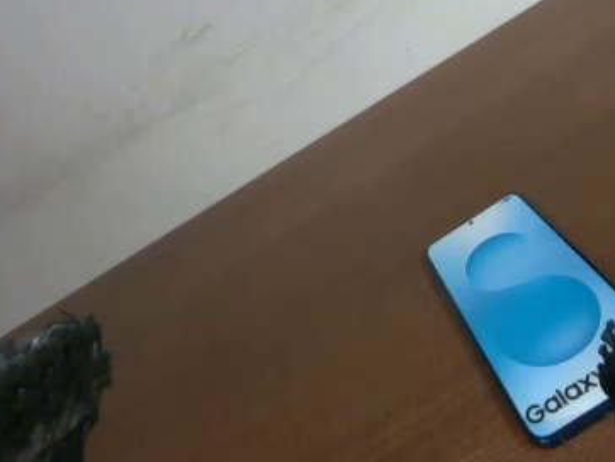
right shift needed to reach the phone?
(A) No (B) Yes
B
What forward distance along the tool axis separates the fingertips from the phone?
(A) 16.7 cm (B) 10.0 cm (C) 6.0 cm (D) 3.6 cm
A
